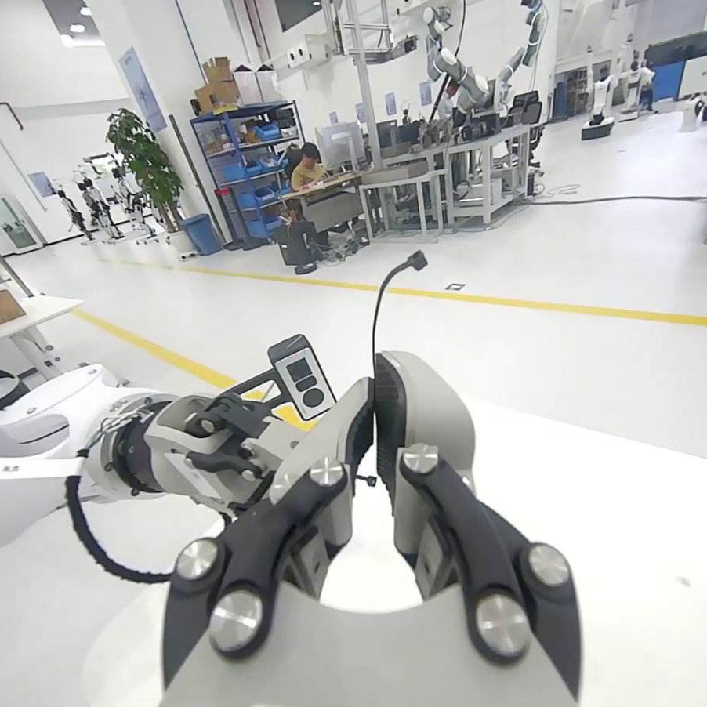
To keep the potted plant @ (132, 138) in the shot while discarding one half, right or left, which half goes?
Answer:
Right.
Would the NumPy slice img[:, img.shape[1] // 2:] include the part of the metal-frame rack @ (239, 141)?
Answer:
No.
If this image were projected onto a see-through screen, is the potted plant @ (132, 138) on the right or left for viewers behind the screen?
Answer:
Right.
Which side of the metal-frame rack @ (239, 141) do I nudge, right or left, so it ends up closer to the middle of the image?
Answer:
Left.
